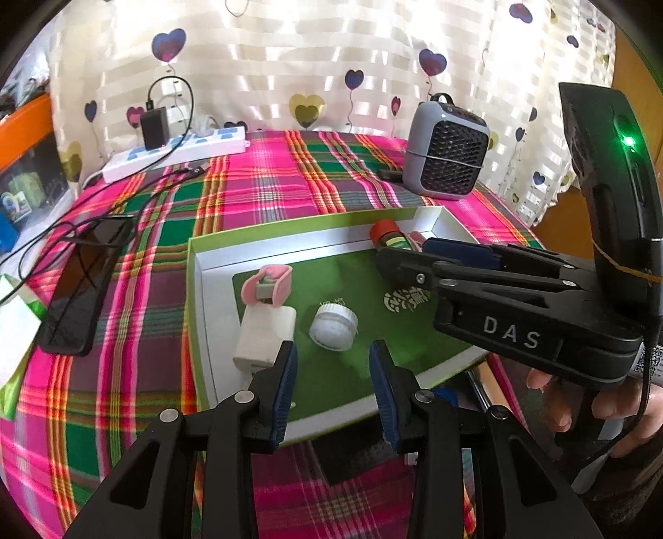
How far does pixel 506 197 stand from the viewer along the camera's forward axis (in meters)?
0.749

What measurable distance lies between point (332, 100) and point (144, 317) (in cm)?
47.1

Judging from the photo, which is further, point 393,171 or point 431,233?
point 393,171

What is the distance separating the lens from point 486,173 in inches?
23.66

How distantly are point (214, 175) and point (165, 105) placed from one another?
23.3 cm

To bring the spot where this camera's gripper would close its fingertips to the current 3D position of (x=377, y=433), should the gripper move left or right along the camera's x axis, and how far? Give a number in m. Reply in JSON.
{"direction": "right", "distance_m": 0.024}

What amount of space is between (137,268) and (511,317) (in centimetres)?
25.5

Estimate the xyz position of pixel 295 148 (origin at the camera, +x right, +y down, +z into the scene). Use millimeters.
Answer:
(-57, -216, 371)

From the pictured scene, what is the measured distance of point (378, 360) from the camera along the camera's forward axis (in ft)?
0.323

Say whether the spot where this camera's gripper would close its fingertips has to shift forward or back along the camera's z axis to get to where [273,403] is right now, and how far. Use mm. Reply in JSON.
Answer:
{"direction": "back", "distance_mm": 55}

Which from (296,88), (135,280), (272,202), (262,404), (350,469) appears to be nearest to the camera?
(262,404)

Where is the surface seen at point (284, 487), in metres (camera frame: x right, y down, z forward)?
(-0.025, 0.111, 0.103)

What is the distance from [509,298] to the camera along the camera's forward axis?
2.61 inches

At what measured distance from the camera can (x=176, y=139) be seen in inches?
12.71

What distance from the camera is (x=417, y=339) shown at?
0.174 m

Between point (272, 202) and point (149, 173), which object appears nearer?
point (272, 202)

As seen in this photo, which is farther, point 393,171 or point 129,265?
point 393,171

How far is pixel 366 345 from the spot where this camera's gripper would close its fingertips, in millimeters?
44

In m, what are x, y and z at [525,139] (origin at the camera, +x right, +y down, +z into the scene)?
(0.648, -0.474, 0.565)

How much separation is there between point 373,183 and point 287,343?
0.258m

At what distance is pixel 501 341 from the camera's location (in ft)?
0.218

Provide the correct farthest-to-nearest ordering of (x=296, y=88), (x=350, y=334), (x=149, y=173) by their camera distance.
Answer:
(x=296, y=88) > (x=149, y=173) > (x=350, y=334)

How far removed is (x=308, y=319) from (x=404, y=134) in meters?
0.518

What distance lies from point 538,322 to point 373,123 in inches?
21.04

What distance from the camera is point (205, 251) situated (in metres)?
0.175

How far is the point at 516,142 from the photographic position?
48.8 cm

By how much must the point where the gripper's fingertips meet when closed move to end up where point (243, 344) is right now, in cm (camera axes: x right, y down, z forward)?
(-4.8, 0.0, 0.3)
